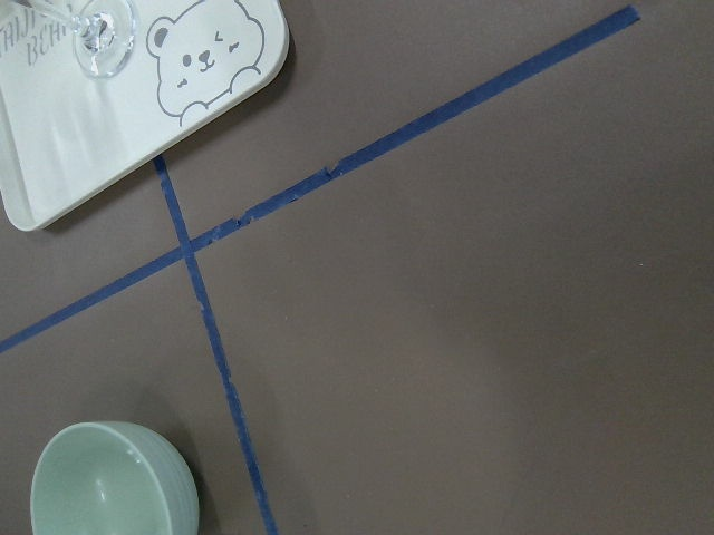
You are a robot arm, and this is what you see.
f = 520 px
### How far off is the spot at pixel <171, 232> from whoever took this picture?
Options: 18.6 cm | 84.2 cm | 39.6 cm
39.6 cm

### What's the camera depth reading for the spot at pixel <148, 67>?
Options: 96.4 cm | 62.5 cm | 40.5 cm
40.5 cm

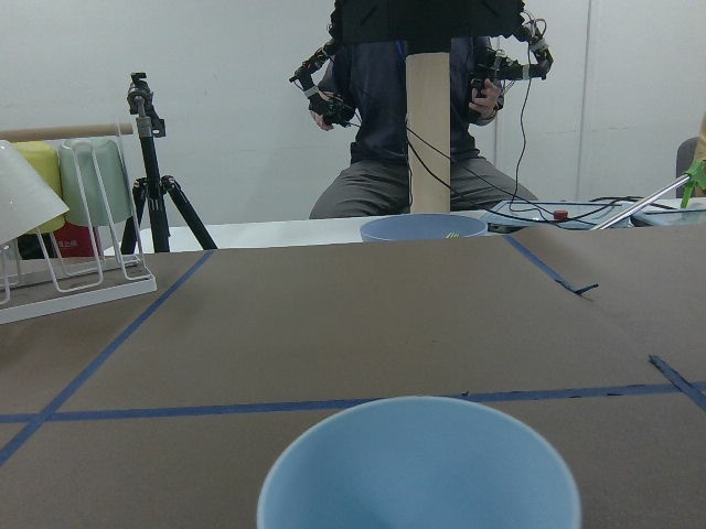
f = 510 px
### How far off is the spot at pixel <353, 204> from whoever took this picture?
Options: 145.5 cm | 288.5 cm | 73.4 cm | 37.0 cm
145.5 cm

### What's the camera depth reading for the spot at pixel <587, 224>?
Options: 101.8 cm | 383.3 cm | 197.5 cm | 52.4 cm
101.8 cm

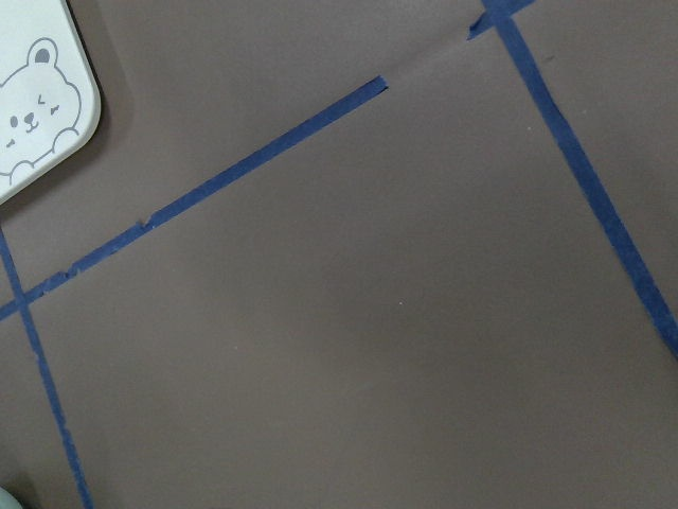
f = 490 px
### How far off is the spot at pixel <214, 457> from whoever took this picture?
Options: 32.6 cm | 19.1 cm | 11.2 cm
32.6 cm

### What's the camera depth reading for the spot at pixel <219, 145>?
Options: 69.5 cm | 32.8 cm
32.8 cm

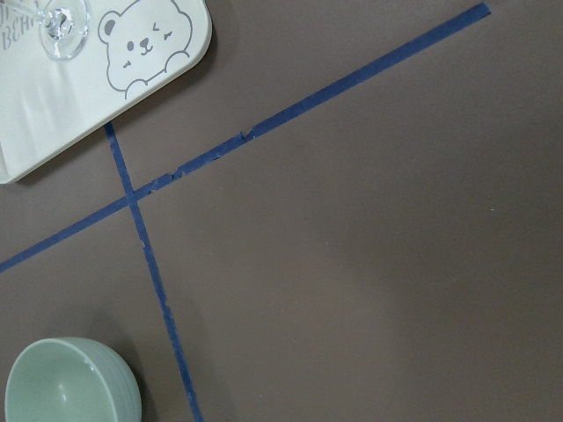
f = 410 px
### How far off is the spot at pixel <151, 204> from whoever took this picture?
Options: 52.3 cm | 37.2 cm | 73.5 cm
37.2 cm

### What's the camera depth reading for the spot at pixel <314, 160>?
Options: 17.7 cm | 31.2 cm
31.2 cm

